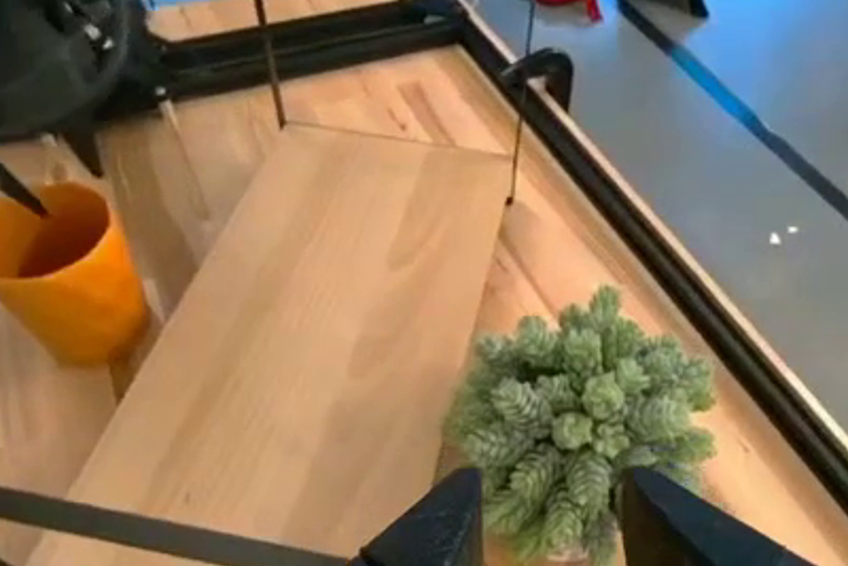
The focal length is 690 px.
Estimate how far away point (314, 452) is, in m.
0.400
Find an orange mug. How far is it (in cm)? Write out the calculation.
Location: (68, 280)
Edge pixels: (17, 315), (116, 216)
Apparent span = sqrt((116 - 17)^2 + (315 - 216)^2) = 140 px
True span: about 8.5 cm
Depth = focal length * true span / apparent span = 690 * 8.5 / 140 = 41.9 cm
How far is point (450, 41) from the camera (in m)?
0.735
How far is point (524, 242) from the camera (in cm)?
57.1
